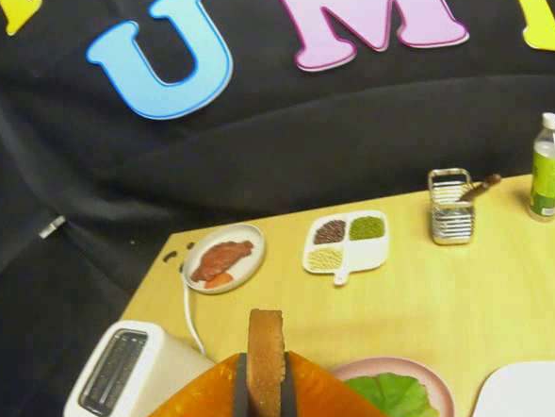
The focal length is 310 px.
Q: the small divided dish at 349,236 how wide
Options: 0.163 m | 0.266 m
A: 0.163 m
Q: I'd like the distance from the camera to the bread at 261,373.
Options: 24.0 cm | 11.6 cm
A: 11.6 cm
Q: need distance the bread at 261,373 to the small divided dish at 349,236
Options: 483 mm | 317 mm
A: 483 mm
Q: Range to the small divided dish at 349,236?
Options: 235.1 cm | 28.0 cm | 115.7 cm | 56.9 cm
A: 56.9 cm
